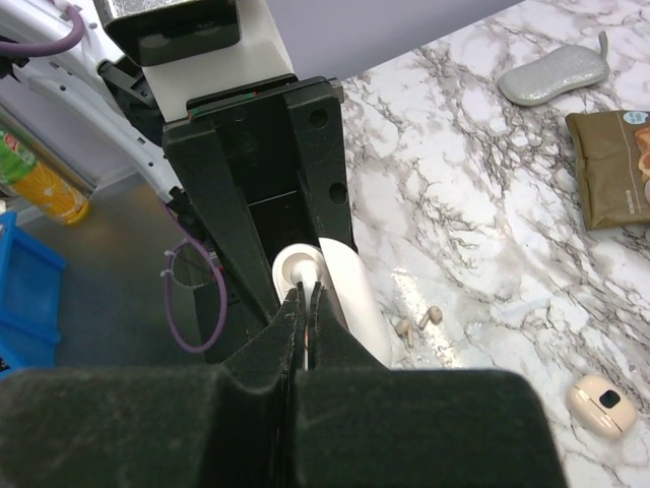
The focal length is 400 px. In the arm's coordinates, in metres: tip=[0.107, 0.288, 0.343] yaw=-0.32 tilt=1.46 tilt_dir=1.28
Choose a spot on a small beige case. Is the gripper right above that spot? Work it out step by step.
Small beige case: at (603, 407)
Going straight down, the gripper lands at: (391, 435)
Gap right in the picture ≈ 0.200 m
Gap up in the picture ≈ 0.010 m
Picture right, in the arm's axes = (cos(yaw), sin(yaw)) = (cos(-0.32), sin(-0.32)) = (0.949, -0.315)
Picture up, in the arm's axes = (-sin(yaw), cos(yaw)) = (0.315, 0.949)
Move = gap right · picture right + gap up · picture up = 0.200 · (0.949, -0.315) + 0.010 · (0.315, 0.949) = (0.193, -0.054) m
Goal = tip + move = (0.107, 0.288) + (0.193, -0.054) = (0.300, 0.234) m
Distance to move = √(0.193² + (-0.054)²) = 0.200 m
Lined up (within 0.02 m)? 0.200 ≥ 0.02, so no
